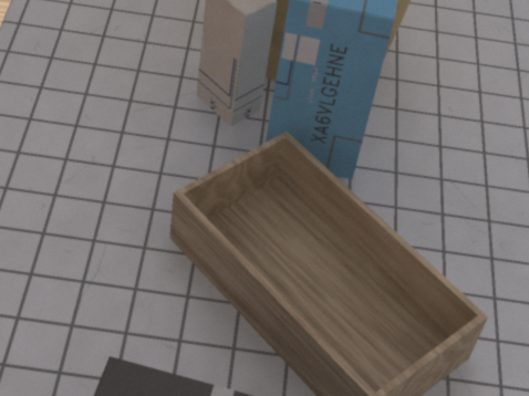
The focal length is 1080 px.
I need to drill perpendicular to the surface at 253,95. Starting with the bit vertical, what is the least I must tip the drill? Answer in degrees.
90
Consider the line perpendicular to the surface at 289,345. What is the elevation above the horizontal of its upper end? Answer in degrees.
0
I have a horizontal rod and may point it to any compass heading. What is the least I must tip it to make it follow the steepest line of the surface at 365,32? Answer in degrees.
90
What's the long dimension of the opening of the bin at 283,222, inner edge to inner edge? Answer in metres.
0.134
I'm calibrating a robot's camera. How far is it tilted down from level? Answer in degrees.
49
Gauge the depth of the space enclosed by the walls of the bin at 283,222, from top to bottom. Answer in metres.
0.032
